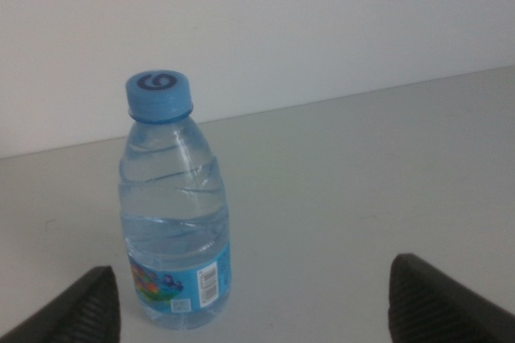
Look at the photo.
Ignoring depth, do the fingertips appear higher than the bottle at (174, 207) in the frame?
no
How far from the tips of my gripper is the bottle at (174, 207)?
~137 mm
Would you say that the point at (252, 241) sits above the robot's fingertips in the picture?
yes
